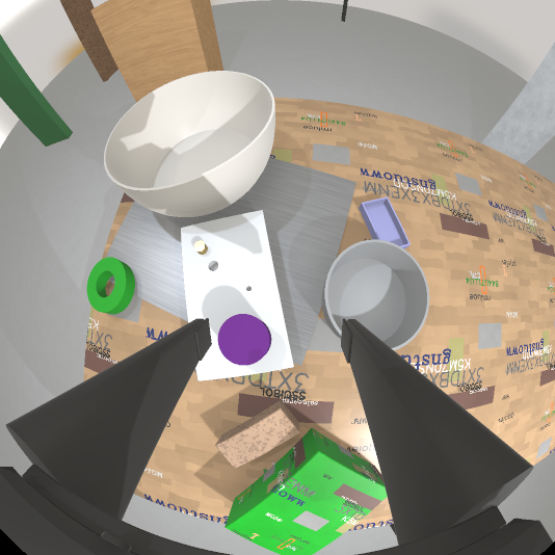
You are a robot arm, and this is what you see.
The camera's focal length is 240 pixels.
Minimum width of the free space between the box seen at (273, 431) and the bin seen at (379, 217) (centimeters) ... 18.6
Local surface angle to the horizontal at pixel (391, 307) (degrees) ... 0
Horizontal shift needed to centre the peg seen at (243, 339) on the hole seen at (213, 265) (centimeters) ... 7.5
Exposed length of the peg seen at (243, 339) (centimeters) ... 2.9
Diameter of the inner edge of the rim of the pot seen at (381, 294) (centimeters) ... 9.6
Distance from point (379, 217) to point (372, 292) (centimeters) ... 9.4
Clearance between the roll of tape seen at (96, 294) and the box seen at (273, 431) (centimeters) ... 17.8
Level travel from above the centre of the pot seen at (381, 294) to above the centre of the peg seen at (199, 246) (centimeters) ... 17.0
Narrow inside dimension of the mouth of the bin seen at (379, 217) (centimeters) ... 3.3
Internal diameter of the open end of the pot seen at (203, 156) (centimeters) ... 18.9
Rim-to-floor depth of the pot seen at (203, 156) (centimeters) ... 8.9
